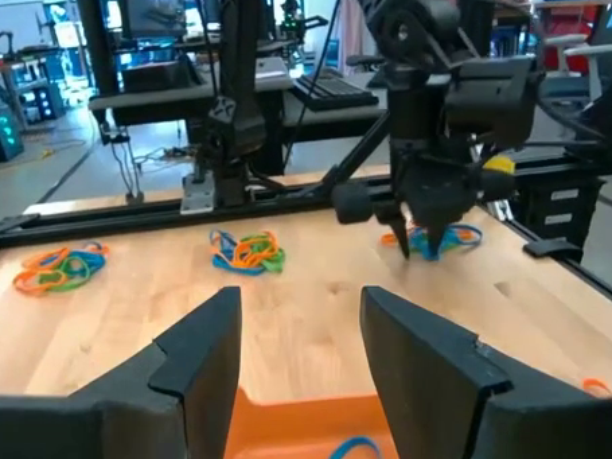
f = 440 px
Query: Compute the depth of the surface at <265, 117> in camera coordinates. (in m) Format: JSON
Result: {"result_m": 0.988}
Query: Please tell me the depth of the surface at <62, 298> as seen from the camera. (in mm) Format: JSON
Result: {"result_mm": 490}
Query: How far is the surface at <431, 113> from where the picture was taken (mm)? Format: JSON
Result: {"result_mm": 434}
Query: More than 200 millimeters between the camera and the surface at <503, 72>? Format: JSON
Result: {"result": true}
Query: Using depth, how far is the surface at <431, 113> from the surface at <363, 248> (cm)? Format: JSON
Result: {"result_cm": 19.6}
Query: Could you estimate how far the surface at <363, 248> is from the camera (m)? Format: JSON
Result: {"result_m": 0.568}
